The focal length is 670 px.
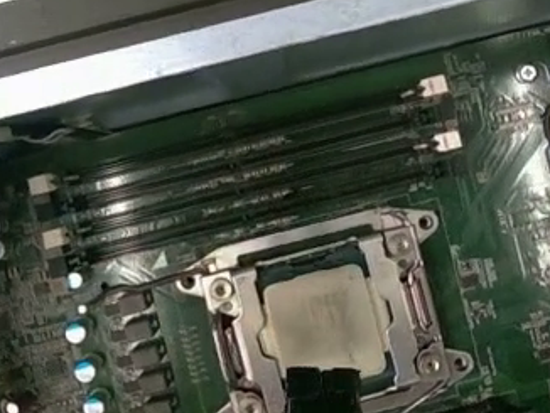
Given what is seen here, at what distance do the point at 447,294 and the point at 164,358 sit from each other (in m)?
0.112

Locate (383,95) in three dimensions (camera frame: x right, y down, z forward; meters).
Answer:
(0.042, -0.043, 0.253)

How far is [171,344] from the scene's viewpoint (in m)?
0.264

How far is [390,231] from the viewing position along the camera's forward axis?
0.833ft

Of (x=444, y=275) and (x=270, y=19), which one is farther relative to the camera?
(x=444, y=275)

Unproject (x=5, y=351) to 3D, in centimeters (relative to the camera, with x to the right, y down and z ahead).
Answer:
(-10.4, 5.6, 26.5)

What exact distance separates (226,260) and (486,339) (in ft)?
0.342

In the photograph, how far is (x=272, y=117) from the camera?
0.839 ft

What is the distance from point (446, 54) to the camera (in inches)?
10.02

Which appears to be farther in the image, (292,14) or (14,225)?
(14,225)

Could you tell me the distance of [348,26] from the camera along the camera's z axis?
108 mm

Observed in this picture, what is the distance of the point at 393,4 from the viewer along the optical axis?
0.108 m

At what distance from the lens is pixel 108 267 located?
0.859ft

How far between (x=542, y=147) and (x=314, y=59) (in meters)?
0.103

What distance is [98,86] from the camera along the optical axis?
4.30 inches

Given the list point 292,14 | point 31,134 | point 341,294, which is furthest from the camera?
point 341,294

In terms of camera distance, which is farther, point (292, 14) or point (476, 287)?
point (476, 287)

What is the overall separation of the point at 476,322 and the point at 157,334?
0.123m

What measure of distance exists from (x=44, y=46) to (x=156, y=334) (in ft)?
0.559

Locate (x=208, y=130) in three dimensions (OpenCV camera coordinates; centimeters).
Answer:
(-2.6, -2.9, 25.7)

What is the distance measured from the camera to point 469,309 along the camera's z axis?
262mm

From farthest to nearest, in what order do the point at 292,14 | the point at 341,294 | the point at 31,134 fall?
1. the point at 341,294
2. the point at 31,134
3. the point at 292,14
